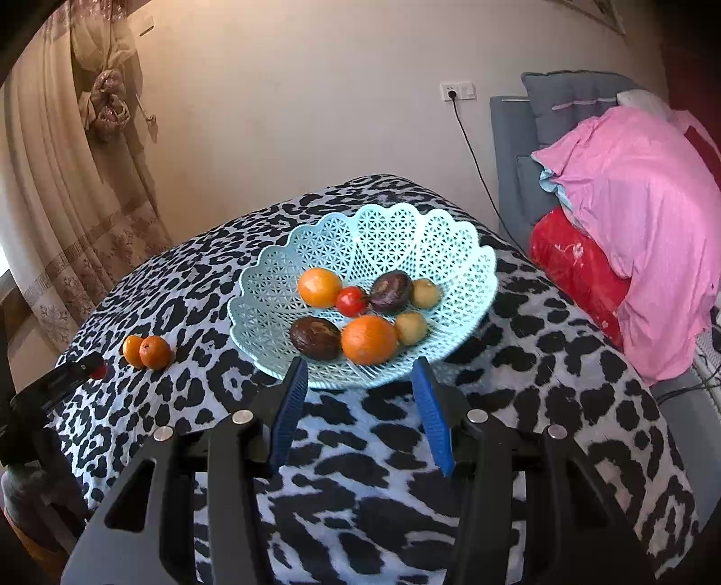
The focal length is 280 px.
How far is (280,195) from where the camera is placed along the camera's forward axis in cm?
115.7

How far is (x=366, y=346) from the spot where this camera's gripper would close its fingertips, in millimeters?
53

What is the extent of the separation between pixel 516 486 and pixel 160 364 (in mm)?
336

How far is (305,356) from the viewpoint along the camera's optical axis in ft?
0.698

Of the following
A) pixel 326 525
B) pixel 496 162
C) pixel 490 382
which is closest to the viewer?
pixel 326 525

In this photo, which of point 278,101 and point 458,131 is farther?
point 458,131

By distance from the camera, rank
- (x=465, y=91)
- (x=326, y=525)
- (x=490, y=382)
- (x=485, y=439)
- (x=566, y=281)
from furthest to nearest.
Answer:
(x=465, y=91) → (x=566, y=281) → (x=490, y=382) → (x=326, y=525) → (x=485, y=439)

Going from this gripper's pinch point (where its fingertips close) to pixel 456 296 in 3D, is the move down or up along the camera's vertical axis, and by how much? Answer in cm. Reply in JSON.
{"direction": "up", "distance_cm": 3.5}

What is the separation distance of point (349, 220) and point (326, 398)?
0.633ft

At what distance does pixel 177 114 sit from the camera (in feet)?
2.778

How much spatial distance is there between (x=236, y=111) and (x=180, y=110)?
0.946 feet

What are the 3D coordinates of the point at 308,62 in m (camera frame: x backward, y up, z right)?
(-0.834, 0.969, -0.205)

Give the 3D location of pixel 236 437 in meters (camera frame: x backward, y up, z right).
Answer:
(-0.064, -0.039, -0.033)

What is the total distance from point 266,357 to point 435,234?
0.192 metres

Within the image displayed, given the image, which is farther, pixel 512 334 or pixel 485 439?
pixel 512 334

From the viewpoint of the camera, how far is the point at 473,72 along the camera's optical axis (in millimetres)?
898

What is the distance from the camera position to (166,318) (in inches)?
12.43

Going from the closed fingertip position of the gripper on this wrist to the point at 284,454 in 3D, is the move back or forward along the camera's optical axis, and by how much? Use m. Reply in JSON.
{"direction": "back", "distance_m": 0.056}

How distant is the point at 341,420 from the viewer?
6.87 inches

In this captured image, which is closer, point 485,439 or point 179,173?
point 485,439

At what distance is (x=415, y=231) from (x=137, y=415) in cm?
35.6

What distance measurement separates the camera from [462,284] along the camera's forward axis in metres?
0.220

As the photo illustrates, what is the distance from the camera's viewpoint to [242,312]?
0.214 metres

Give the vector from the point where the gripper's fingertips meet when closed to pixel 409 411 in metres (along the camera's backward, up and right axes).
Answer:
(-0.041, -0.040, 0.033)

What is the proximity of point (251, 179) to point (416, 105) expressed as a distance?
31.73 inches

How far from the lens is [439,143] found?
109.6cm

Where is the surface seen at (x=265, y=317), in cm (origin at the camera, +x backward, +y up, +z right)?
(-23.3, -2.0, -8.1)
